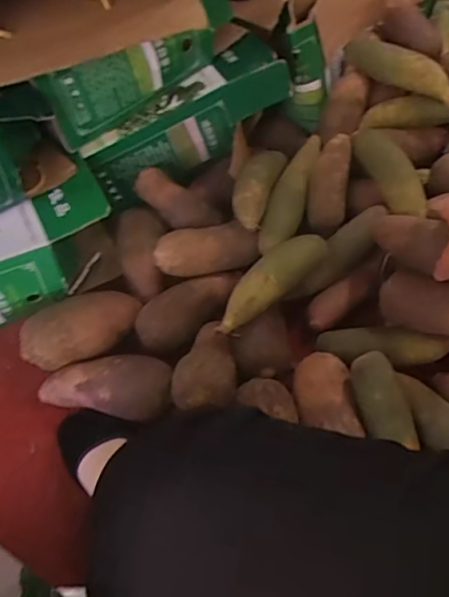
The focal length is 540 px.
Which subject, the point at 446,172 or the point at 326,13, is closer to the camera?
the point at 446,172

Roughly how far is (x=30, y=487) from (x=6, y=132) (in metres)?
0.46

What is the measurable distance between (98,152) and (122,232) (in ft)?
0.41

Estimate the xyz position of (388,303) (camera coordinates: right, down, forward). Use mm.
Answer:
(219, 7, 709)

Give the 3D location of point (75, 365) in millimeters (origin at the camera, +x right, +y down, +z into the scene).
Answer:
(-196, 88, 712)

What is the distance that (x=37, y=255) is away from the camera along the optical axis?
2.320 feet

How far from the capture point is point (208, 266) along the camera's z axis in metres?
0.77

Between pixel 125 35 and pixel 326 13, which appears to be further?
pixel 326 13

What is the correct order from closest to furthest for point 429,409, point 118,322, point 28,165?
point 429,409, point 118,322, point 28,165

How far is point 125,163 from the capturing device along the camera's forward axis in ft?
2.74

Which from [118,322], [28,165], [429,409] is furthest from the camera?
[28,165]

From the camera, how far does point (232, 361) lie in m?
0.69

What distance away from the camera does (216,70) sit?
32.86 inches

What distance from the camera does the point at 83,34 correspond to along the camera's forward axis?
720mm

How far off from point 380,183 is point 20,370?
0.58 meters

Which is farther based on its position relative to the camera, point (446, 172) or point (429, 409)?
point (446, 172)

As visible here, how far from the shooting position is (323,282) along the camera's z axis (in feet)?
2.52

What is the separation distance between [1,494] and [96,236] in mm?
399

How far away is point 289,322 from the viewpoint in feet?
2.58

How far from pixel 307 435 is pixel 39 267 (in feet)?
1.76

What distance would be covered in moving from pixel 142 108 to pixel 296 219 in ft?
0.95

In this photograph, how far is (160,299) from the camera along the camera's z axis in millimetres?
730

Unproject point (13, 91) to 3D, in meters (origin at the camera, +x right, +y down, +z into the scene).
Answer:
(-0.262, -0.258, 0.676)
